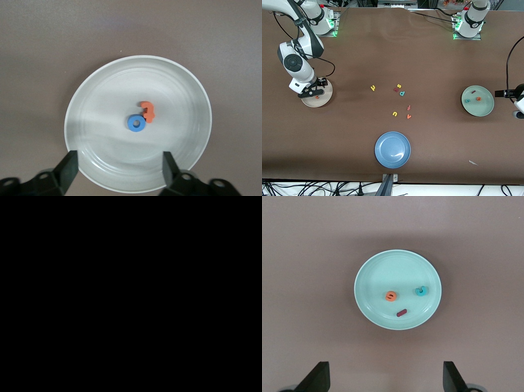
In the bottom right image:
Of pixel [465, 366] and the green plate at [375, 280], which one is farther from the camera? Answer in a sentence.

Between the green plate at [375, 280] and pixel [465, 366], the one lying at greater depth is pixel [465, 366].

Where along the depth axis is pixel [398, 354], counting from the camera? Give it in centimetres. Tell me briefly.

The distance between the lens and pixel [398, 354] is 53.8cm.

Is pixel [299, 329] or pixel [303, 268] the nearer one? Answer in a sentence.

In the comparison between pixel [299, 329] and pixel [303, 268], the closer to the camera is pixel [303, 268].

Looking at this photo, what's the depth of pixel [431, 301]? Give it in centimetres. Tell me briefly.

The range from the camera to pixel [431, 301] is 45.2cm.

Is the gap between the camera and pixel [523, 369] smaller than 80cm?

Yes.

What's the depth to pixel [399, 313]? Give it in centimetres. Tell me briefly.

Pixel [399, 313] has a depth from the camera of 47.5cm.

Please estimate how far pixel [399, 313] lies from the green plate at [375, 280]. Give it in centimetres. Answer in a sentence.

distance from pixel [399, 313] to the green plate at [375, 280] is roughly 10.0cm

